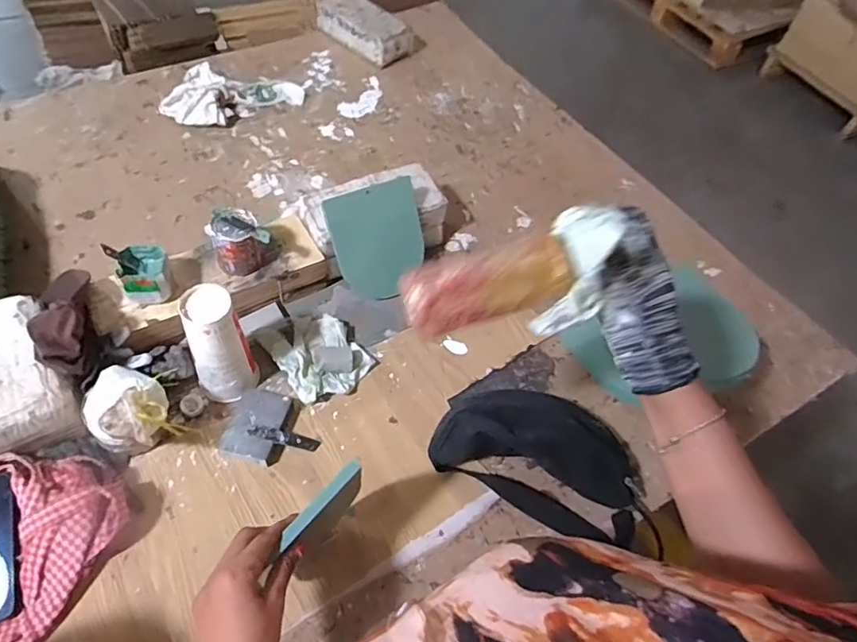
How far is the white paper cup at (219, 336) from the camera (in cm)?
71.8
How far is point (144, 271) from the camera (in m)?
0.727
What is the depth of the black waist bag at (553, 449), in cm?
69.3
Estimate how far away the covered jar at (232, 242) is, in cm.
79.5
